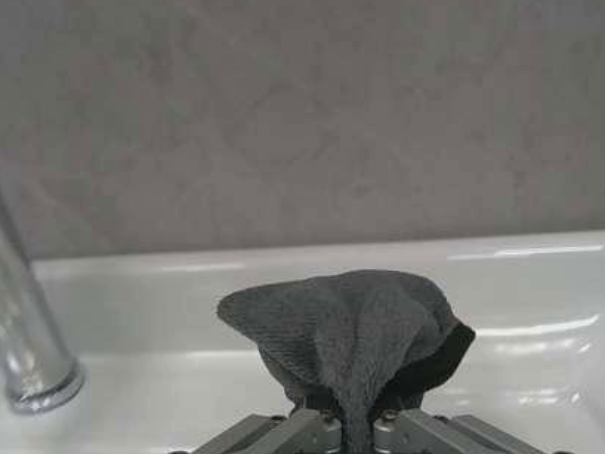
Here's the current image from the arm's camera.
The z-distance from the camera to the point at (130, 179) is 36 cm.
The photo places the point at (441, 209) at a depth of 35 cm.
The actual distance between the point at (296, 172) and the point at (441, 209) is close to 10 cm.
